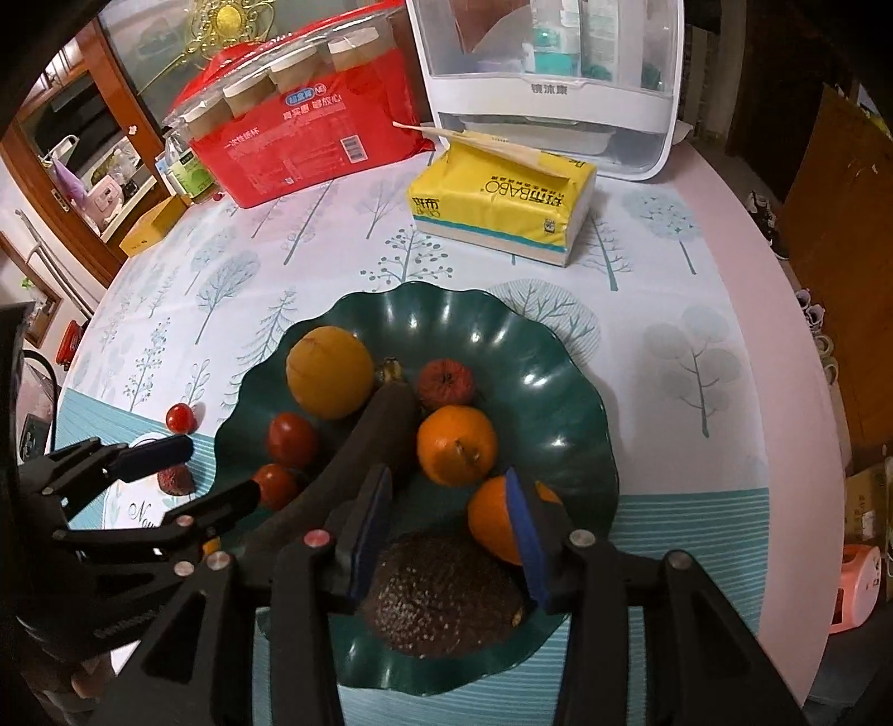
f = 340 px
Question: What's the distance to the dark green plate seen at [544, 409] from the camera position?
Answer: 0.177 m.

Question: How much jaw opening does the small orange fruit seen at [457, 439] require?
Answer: 0.037 m.

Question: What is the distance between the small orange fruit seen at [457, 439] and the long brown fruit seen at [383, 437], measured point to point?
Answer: 0.038 m.

